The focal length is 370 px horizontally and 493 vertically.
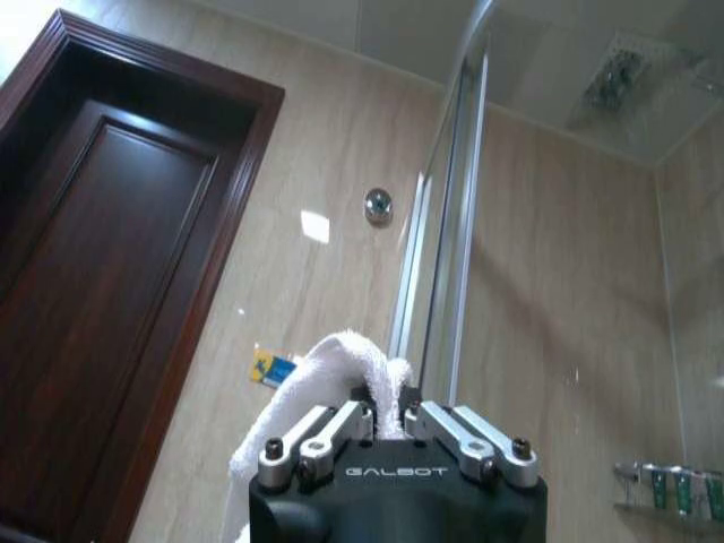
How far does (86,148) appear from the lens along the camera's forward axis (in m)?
1.24

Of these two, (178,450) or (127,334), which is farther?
(127,334)

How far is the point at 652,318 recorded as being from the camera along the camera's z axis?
1155 millimetres

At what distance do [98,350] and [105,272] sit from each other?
186 millimetres

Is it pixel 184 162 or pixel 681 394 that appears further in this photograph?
pixel 184 162

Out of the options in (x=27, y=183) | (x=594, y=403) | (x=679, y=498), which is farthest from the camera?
(x=27, y=183)

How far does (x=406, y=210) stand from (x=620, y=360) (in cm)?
72.9

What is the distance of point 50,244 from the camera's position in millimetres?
1116

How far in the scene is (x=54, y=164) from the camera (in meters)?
1.20

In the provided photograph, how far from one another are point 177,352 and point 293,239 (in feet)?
1.28

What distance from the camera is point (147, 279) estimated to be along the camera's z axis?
1115mm

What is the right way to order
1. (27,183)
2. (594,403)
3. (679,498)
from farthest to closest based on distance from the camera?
(27,183) → (594,403) → (679,498)

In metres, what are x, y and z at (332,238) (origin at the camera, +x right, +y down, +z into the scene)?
(-0.100, -0.089, 1.119)

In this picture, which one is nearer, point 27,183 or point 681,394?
point 681,394

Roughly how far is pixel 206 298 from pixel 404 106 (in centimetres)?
83.2

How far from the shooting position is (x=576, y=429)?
39.90 inches

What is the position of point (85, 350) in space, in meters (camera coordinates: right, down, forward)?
(-0.788, 0.155, 1.028)

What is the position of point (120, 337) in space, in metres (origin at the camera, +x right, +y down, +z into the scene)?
(-0.702, 0.131, 1.049)

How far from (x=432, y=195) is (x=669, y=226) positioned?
84.5 cm

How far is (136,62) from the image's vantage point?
123.9 centimetres

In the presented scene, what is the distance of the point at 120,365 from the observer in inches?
40.33

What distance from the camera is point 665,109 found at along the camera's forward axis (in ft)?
3.96

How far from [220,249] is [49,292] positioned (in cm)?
51.9
